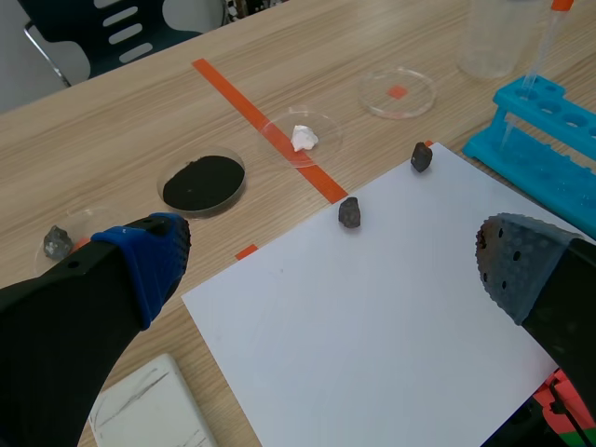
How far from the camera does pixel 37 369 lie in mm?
62

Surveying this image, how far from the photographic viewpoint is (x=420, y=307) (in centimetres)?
27.7

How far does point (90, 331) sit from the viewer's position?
0.247 ft

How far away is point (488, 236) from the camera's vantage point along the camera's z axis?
10.3 centimetres

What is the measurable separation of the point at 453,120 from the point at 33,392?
42.4 cm

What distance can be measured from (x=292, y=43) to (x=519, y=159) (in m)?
0.343

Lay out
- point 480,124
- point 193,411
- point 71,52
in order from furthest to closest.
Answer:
point 71,52
point 480,124
point 193,411

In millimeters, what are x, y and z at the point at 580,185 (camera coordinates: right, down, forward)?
(245, -39, 318)

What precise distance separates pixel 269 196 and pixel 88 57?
95.1cm

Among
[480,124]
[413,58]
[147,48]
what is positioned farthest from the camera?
[147,48]

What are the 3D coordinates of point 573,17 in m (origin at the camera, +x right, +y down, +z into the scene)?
(0.378, -0.297, 0.506)

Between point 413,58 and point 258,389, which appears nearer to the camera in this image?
point 258,389

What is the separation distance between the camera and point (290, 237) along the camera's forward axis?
12.69 inches

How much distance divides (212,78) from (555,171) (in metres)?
0.405

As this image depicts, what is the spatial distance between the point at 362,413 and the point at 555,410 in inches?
4.75

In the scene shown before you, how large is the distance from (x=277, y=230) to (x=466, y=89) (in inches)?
11.42

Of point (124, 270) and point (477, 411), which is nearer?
point (124, 270)

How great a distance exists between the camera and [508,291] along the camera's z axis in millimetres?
95

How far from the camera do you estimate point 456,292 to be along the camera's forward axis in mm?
282

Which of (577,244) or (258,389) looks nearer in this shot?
(577,244)

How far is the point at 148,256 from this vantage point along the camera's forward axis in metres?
0.093

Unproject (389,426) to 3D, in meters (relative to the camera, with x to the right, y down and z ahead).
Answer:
(0.057, 0.126, 0.233)

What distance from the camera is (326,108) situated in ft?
1.397
